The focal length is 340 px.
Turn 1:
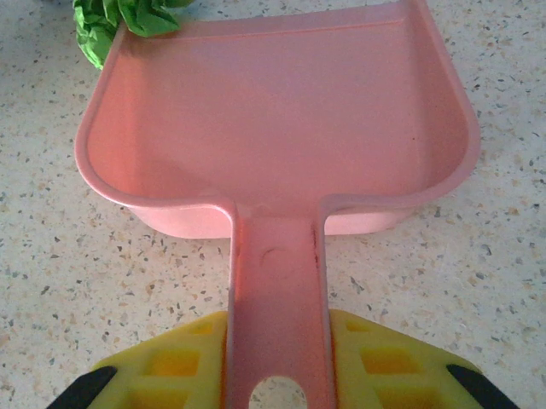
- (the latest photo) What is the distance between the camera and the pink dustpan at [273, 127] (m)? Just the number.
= 0.149
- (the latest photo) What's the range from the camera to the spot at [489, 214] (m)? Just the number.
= 0.129
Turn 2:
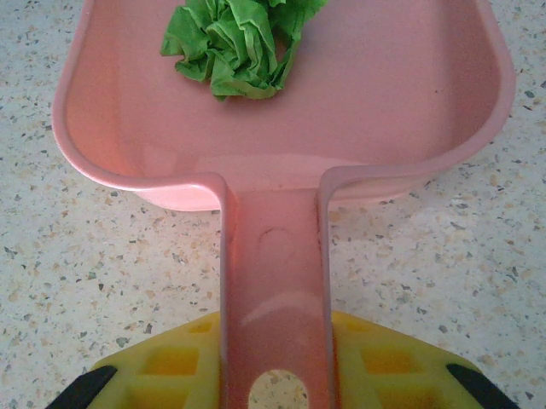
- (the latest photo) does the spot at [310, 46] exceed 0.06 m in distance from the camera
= yep
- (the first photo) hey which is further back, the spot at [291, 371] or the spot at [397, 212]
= spot at [397, 212]
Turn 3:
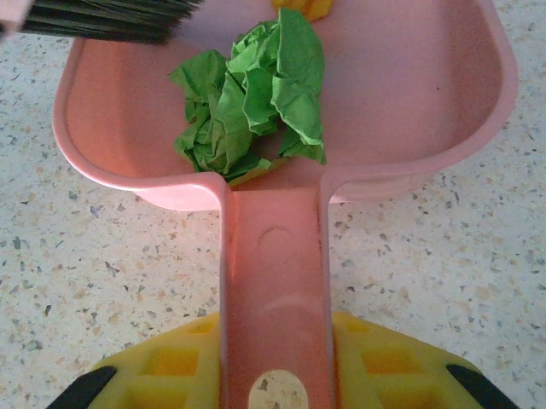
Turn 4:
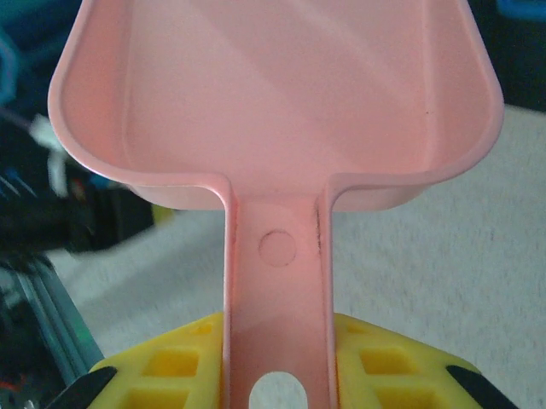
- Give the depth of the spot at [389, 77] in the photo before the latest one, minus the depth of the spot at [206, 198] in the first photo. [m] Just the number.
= 0.034
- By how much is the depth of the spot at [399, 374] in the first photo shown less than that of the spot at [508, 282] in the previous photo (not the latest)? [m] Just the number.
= 0.037
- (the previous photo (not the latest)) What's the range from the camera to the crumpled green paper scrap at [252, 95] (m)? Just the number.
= 0.104
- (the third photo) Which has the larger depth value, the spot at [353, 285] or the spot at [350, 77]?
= spot at [350, 77]
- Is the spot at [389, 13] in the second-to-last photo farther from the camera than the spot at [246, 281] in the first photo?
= yep
